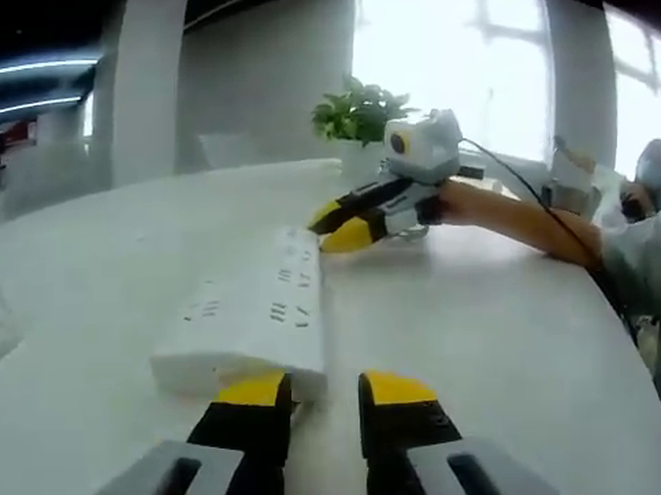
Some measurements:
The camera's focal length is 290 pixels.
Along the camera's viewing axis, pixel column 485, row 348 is 6.8 inches out.
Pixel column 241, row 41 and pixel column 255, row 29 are 8.9 inches apart.
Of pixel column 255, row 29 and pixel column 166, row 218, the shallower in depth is pixel column 166, row 218.
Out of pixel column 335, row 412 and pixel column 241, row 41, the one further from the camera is pixel column 241, row 41.
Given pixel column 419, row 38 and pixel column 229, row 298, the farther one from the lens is pixel column 419, row 38.
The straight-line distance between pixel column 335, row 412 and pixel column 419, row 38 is 102.3 inches.
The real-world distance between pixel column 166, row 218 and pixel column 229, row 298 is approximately 13.6 inches.
